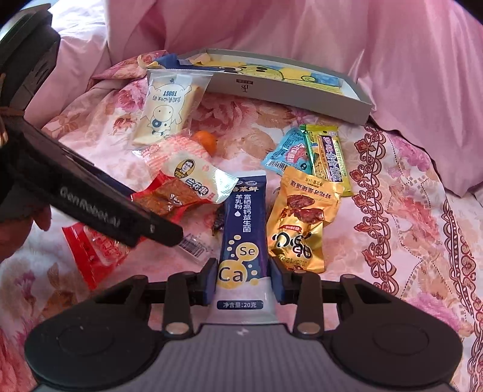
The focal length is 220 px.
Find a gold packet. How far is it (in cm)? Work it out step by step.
Location: (307, 200)
Edge pixels: (271, 213), (323, 225)
Span in the image = √((323 - 271)² + (225 - 213)²) = 53 px
Real span ≈ 4.8 cm
Distance = focal length · real span / span in the image = 220 · 4.8 / 53 = 19.9 cm
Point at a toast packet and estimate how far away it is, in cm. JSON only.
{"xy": [290, 153], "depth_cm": 28.4}
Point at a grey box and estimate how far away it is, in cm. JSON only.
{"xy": [353, 106], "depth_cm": 25.4}
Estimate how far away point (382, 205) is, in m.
0.26
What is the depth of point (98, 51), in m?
0.29
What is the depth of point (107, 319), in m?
0.05
